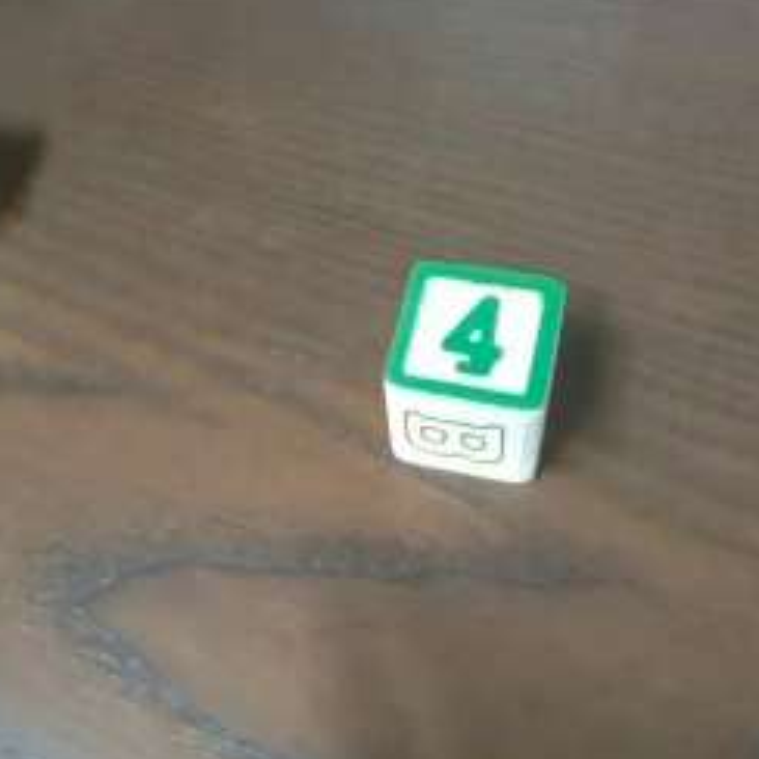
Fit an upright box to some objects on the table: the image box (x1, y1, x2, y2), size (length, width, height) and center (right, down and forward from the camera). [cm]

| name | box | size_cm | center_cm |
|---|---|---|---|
| white block | [386, 261, 566, 482] | [3.2, 2.9, 3.0] | [1.8, 0.1, 20.3] |

